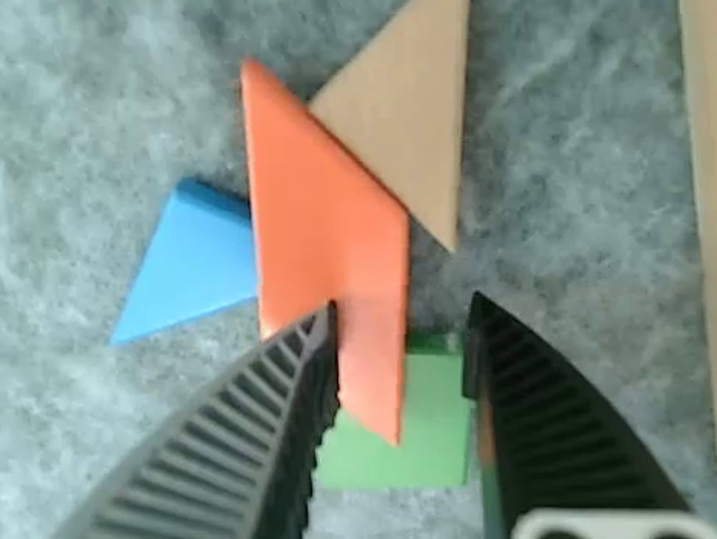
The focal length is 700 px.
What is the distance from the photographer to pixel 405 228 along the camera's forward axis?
0.115 m

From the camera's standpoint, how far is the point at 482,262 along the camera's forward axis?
0.418 ft

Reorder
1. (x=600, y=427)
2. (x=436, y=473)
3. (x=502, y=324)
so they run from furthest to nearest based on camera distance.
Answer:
(x=436, y=473), (x=502, y=324), (x=600, y=427)

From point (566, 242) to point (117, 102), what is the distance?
0.264 feet

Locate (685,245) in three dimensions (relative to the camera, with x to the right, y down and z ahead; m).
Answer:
(0.060, -0.004, 0.126)

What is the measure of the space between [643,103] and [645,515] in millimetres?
66

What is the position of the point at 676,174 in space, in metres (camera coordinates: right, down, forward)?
(0.055, -0.016, 0.119)

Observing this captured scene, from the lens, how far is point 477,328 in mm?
115

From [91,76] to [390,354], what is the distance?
0.068 m

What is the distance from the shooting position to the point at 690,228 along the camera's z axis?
0.124m

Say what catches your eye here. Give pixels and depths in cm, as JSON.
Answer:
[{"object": "tan triangle", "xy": [410, 113], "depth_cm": 10.6}]

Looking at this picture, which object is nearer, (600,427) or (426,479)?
(600,427)

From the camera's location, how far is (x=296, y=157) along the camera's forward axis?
0.109 m

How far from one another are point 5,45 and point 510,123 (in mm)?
80

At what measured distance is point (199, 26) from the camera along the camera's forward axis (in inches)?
4.21

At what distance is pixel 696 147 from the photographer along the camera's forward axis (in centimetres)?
11.3

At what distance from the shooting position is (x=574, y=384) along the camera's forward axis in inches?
3.94
